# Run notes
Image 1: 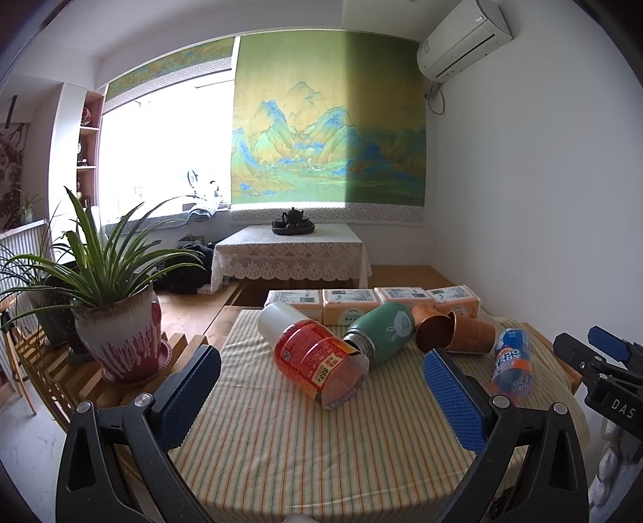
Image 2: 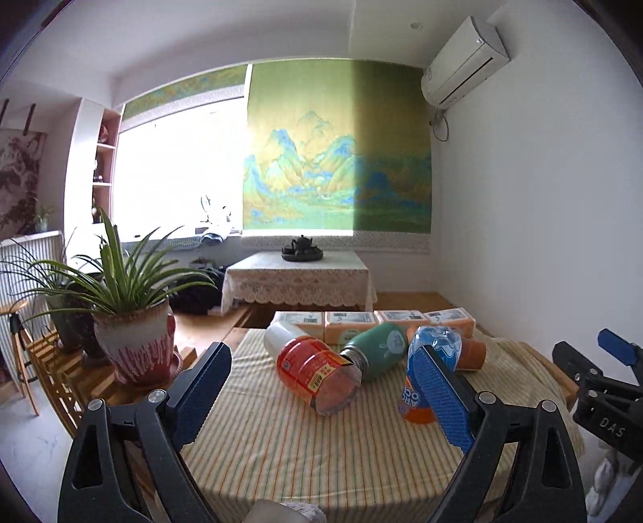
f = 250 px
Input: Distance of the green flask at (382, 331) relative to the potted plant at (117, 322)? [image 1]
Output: The real-world distance between the potted plant at (117, 322) and the green flask at (382, 331) is approximately 36.0 centimetres.
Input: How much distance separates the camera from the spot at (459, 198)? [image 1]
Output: The range from the camera to the spot at (459, 198) is 137.5 centimetres.
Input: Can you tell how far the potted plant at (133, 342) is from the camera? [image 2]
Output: Seen from the camera, the potted plant at (133, 342) lies at a depth of 27.6 centimetres.
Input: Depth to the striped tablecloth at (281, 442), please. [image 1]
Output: The camera is separated from the striped tablecloth at (281, 442) by 21.9 centimetres.
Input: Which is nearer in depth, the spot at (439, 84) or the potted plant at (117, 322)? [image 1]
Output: Out of the spot at (439, 84) and the potted plant at (117, 322), closest to the camera is the potted plant at (117, 322).
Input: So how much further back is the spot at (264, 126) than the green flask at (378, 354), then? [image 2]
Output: From the viewpoint, the spot at (264, 126) is farther than the green flask at (378, 354) by approximately 126.0 centimetres.
